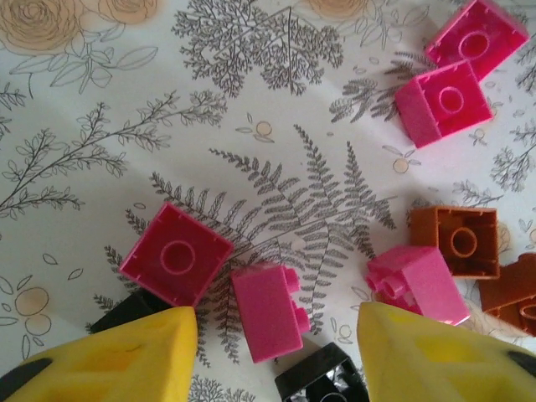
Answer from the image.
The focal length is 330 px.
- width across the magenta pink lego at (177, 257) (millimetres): 31
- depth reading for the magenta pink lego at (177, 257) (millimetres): 126
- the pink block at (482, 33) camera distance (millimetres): 154
